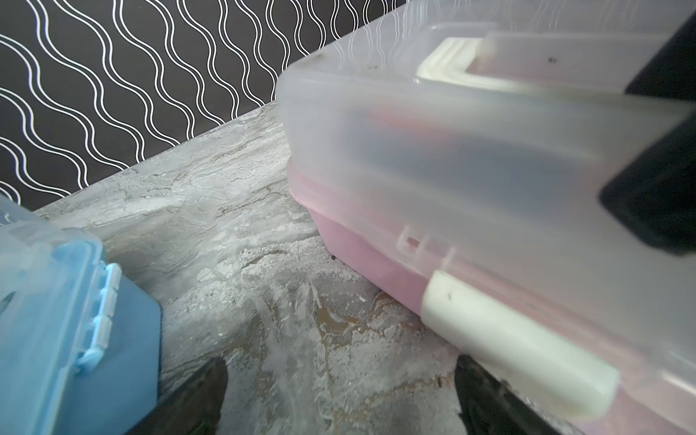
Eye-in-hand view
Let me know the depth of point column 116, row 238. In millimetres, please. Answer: Roughly 252 millimetres
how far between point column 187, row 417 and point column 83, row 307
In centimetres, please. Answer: Roughly 9.7 centimetres
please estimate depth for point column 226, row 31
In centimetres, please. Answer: Roughly 37.8 centimetres
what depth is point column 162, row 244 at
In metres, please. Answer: Roughly 0.234 metres
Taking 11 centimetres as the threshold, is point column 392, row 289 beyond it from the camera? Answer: Yes
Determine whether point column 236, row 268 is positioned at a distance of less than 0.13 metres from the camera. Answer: No
